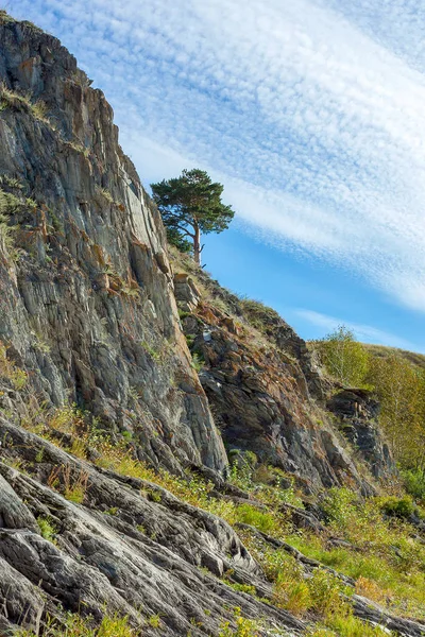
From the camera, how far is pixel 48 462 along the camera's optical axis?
690cm

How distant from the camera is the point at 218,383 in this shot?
68.0 ft

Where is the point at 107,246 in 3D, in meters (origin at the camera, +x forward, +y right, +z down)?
(18.14, -3.55, -2.43)

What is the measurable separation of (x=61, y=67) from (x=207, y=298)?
12.5 m

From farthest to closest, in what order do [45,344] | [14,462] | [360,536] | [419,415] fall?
1. [419,415]
2. [360,536]
3. [45,344]
4. [14,462]

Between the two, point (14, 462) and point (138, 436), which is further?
point (138, 436)

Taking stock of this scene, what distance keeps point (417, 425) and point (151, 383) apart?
3334 cm

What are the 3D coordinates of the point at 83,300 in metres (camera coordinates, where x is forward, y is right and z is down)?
(15.08, -3.64, -0.49)

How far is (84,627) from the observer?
424 centimetres

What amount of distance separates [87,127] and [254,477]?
1431cm

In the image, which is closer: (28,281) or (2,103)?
(28,281)

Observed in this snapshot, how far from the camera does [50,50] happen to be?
68.9ft

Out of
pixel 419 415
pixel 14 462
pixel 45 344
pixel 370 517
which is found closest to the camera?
pixel 14 462

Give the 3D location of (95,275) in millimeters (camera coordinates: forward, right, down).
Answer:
(16234, -3563, -1306)

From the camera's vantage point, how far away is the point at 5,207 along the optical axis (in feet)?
50.0

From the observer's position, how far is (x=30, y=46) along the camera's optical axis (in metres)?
20.7

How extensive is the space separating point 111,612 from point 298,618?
3.00m

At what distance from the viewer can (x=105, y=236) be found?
1825 cm

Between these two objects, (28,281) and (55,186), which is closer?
(28,281)

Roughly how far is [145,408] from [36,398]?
4.13 meters

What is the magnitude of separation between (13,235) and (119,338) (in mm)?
4117

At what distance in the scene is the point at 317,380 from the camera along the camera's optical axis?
30.5 m

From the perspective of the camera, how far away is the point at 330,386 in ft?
104
